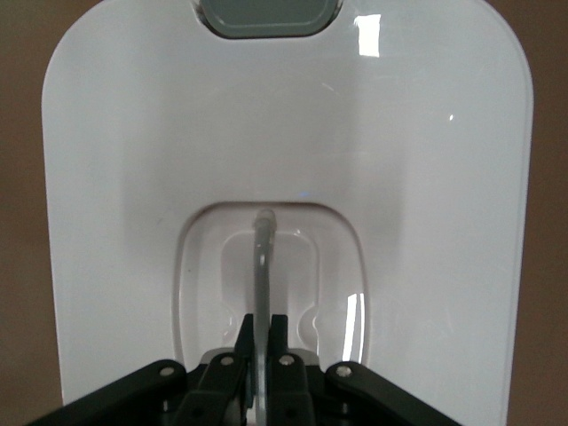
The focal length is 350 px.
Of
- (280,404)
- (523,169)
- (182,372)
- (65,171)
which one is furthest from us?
(65,171)

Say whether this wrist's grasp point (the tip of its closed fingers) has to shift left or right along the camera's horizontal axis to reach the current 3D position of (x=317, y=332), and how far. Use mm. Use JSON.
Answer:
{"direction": "right", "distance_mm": 25}

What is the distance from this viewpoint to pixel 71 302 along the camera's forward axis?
178 mm

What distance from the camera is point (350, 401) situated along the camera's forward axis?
10.1 cm

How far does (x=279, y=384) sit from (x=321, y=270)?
0.223ft

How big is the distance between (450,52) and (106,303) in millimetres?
200

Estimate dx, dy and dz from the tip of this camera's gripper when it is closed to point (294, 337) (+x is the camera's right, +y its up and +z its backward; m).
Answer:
(0.014, 0.003, -0.003)

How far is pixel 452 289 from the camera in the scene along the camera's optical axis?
0.16 metres

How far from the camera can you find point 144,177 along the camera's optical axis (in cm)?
16.5

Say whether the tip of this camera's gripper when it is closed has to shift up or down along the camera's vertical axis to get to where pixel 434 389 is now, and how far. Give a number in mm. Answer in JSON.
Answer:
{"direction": "down", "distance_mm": 21}

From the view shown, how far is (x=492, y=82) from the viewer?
143 mm

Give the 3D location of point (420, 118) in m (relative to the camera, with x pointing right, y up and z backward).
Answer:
(0.057, 0.042, -0.147)

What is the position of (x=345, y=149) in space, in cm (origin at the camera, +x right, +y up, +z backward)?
(2.6, 3.0, -15.2)

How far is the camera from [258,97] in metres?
0.15

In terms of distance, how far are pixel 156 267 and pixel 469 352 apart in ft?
0.51

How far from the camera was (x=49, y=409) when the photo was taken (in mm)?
436

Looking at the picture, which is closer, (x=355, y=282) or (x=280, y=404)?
(x=280, y=404)

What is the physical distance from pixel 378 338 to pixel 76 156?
0.558 ft

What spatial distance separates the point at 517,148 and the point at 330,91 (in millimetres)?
84

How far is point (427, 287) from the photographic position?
0.516 ft

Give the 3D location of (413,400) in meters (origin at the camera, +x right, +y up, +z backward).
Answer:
(0.036, -0.052, -0.097)

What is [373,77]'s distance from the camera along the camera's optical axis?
0.481 feet

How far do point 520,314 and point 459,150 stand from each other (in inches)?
6.74

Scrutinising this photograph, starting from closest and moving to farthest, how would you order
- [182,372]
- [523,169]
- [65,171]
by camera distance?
[182,372] < [523,169] < [65,171]

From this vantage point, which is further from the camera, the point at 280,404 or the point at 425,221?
the point at 425,221

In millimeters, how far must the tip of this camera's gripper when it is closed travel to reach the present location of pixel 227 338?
22

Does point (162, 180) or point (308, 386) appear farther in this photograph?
point (162, 180)
